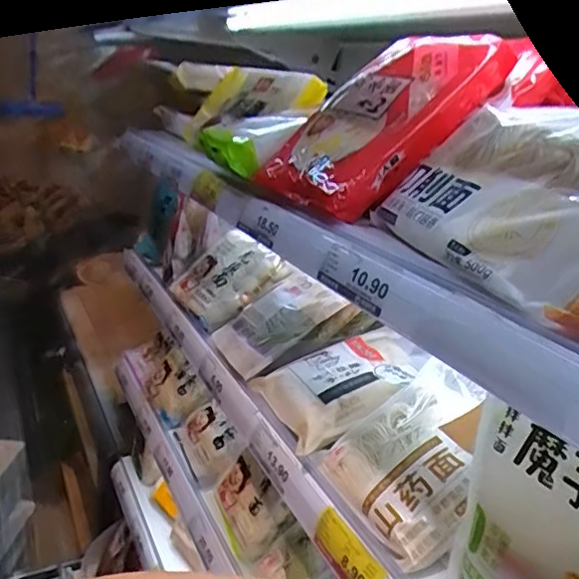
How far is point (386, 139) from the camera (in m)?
0.53
